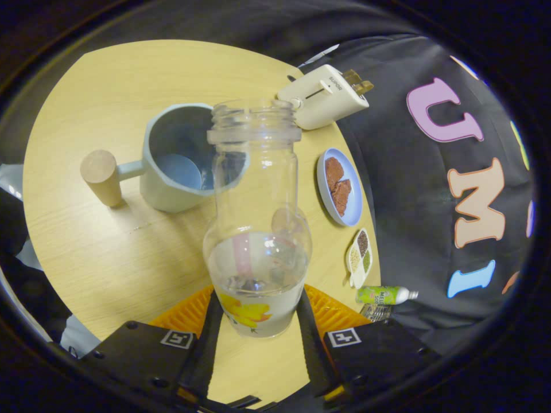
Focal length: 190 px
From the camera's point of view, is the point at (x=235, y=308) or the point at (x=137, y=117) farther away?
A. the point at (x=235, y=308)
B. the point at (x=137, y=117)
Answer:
B
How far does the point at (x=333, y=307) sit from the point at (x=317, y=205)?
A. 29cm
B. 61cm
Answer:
A
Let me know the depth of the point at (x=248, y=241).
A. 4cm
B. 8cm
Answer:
B
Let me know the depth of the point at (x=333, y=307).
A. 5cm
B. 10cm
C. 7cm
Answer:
B
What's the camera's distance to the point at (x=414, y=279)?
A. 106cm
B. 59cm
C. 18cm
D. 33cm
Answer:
B
